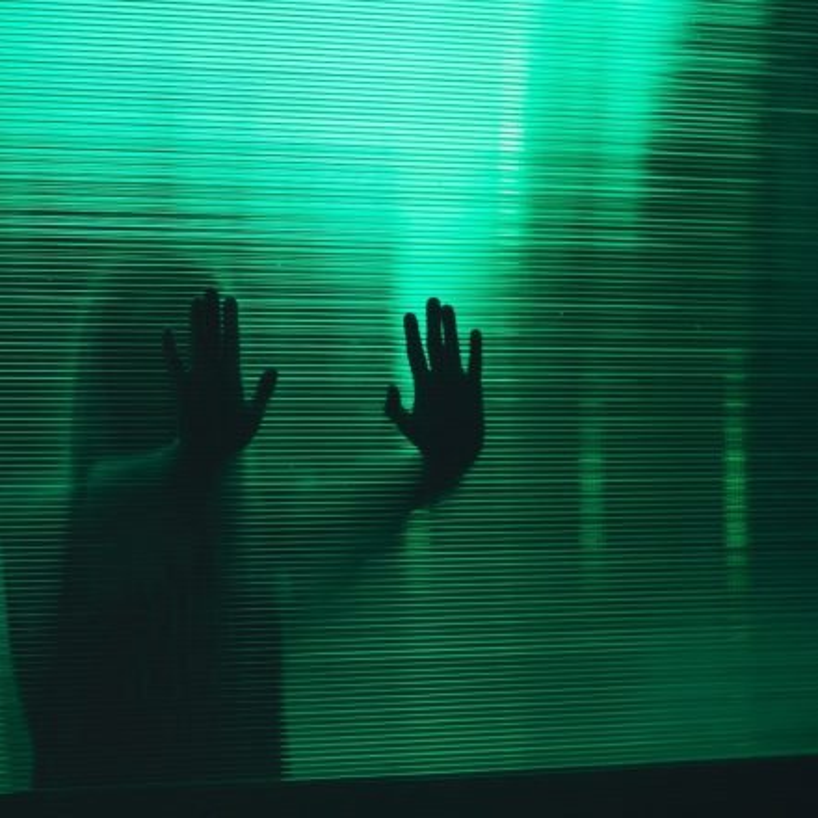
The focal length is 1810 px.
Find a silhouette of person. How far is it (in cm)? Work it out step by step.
Location: (173, 551)
Edge pixels: (39, 785), (430, 302)
Size in the image = sqrt((430 - 39)^2 + (785 - 302)^2) = 621 px
True size: about 67.0 cm
Distance = focal length * true size / size in the image = 1810 * 67.0 / 621 = 195.3 cm
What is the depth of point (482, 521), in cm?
200.2
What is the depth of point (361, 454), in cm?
198.5
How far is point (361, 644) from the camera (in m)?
1.98
